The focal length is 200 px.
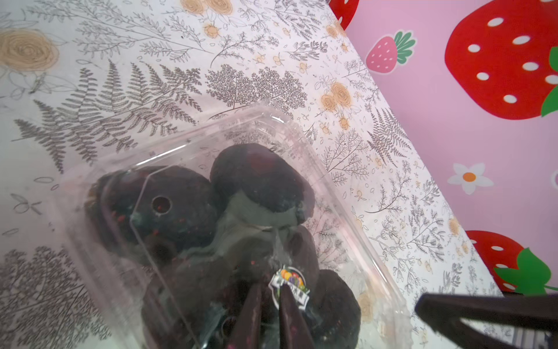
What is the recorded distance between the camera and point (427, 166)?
1.307 ft

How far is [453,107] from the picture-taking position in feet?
1.11

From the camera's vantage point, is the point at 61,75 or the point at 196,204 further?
the point at 61,75

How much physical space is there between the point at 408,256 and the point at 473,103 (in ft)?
0.86

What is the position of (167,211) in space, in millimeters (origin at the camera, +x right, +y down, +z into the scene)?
(-54, 15, 101)

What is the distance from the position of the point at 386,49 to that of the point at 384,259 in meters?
0.38

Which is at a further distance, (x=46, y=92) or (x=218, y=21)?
(x=218, y=21)

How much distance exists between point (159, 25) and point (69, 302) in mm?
249

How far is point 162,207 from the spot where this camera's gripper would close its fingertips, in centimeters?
6.9

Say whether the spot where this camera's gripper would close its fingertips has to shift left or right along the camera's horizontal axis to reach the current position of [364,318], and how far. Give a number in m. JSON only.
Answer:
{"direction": "right", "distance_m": 0.101}

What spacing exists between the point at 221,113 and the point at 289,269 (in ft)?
0.55

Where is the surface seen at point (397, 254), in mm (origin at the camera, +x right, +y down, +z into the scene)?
(170, 94, 264)

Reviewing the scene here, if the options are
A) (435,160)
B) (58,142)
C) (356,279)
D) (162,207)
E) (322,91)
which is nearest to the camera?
(162,207)

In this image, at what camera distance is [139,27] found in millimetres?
202

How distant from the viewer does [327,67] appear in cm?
32.6

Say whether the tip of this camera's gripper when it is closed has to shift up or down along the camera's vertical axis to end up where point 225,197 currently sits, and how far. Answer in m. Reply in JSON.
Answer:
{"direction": "up", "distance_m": 0.041}

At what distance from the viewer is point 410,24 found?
1.147 feet

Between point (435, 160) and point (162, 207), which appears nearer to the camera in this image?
point (162, 207)

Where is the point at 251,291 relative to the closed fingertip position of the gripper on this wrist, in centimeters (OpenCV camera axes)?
(-0.9, -0.5, -0.9)

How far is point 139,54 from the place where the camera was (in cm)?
19.3

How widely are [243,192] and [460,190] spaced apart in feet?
1.49

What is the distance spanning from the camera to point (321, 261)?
20.9cm

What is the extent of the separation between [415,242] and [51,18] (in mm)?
475

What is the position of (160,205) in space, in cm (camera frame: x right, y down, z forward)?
(-5.8, 1.2, 10.1)

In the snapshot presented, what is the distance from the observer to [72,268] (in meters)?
0.13

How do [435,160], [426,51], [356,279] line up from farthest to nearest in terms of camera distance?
[435,160]
[426,51]
[356,279]

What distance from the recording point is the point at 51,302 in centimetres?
12.2
